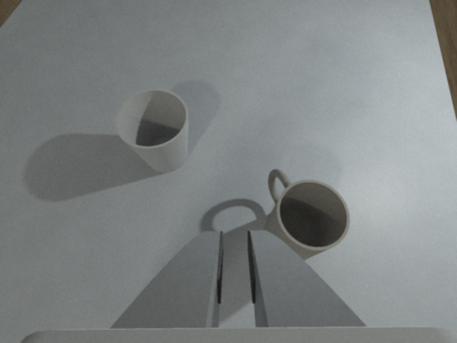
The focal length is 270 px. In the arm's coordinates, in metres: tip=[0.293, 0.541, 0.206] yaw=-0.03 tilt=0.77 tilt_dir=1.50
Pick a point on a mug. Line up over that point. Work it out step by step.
Mug: at (306, 215)
Where the gripper would land if it went straight down: (228, 278)
Error right in the picture: about 0.111 m
Error up in the picture: about 0.081 m
Picture right, in the arm's axes = (cos(yaw), sin(yaw)) = (cos(-0.03), sin(-0.03)) = (1.000, -0.030)
Picture up, in the arm's axes = (-sin(yaw), cos(yaw)) = (0.030, 1.000)
Move = error right * picture right + error up * picture up = 0.111 * (1.000, -0.030) + 0.081 * (0.030, 1.000) = (0.113, 0.078) m
Goal = tip + move = (0.293, 0.541) + (0.113, 0.078) = (0.406, 0.619) m
Length of the move = sqrt(0.113^2 + 0.078^2) = 0.137 m
Already lined up (within 0.02 m)? 0.137 >= 0.02, so no
